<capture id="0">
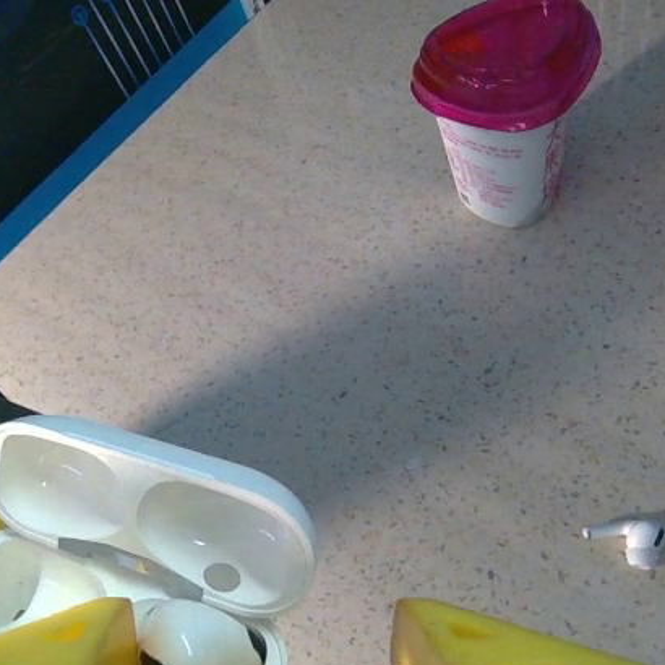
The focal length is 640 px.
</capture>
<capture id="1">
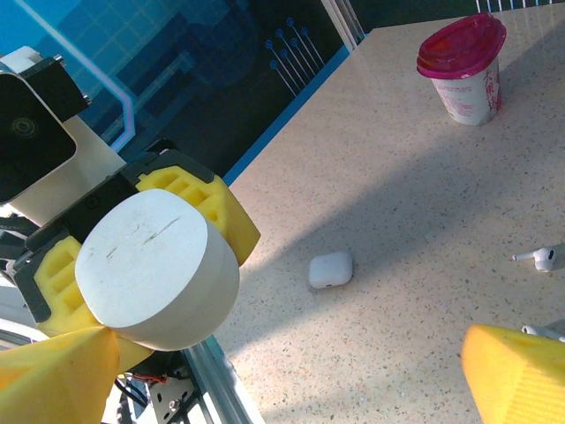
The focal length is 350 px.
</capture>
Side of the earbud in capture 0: left.
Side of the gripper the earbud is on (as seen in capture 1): right
